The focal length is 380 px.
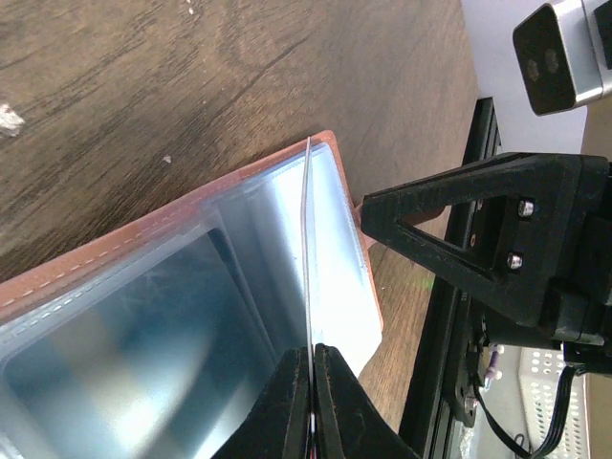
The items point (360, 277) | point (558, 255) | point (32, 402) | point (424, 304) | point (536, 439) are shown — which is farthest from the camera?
point (536, 439)

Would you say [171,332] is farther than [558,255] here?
No

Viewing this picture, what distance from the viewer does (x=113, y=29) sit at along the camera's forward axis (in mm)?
90

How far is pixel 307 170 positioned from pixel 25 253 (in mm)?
93

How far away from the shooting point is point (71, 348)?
0.07m

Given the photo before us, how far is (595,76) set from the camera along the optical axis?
0.469 ft

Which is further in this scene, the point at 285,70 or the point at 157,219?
the point at 285,70

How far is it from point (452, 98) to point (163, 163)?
0.32 metres

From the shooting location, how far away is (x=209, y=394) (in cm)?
9.6

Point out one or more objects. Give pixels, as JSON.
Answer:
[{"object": "thin card", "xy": [308, 249]}]

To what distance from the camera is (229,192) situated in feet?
0.37

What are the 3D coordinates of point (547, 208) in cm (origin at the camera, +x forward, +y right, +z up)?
(13.5, 8.6, 0.9)

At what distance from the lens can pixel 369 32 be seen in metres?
0.21

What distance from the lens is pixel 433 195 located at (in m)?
0.15

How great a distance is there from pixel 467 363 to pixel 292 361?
0.874 ft

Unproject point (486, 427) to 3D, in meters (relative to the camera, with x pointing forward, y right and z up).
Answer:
(0.374, 0.178, -0.197)

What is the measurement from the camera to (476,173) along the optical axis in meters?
0.15

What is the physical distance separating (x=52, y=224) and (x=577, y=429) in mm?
736
